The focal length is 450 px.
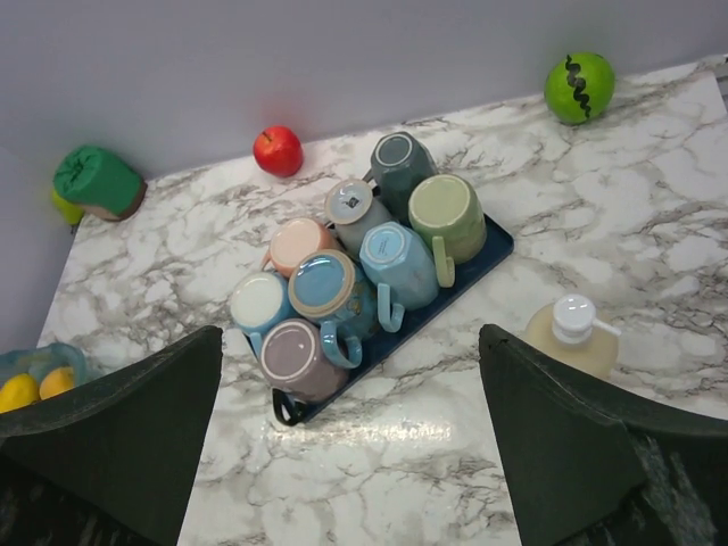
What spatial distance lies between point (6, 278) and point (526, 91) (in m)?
0.956

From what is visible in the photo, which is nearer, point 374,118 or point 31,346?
point 374,118

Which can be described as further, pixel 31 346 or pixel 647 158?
pixel 31 346

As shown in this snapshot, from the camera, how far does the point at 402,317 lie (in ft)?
1.794

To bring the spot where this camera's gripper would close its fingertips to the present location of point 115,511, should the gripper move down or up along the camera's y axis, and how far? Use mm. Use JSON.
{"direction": "down", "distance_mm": 26}

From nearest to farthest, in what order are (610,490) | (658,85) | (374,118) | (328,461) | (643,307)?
1. (610,490)
2. (643,307)
3. (328,461)
4. (658,85)
5. (374,118)

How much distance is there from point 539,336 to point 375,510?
10.85 inches

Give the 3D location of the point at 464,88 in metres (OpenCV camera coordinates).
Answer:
(0.143, -0.274, 0.651)

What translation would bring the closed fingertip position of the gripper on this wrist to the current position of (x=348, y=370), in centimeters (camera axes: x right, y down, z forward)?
(-1.8, 10.2, 42.3)

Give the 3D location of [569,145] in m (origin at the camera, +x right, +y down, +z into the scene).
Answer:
(0.271, -0.175, 0.594)

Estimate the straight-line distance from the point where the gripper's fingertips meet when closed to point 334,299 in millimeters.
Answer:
345

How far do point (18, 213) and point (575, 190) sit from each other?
3.199ft

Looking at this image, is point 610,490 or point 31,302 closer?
point 610,490

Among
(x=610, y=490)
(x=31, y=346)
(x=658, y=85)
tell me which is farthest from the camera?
(x=31, y=346)

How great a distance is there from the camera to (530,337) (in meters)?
0.402

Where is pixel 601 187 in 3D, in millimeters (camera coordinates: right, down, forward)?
(293, -111, 555)

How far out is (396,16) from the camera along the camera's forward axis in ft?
1.820

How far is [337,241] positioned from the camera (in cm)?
59.2

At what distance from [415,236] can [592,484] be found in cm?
43.5

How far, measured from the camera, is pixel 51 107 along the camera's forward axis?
73.5 centimetres

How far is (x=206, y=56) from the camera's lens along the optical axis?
62.6cm

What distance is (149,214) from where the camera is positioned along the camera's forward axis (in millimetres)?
852

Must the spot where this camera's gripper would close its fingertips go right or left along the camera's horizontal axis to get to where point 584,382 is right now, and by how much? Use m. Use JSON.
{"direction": "right", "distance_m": 0.051}

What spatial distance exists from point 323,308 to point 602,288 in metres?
0.318

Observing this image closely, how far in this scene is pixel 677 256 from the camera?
0.492 metres

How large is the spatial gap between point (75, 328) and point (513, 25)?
0.855 meters

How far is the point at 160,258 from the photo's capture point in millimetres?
790
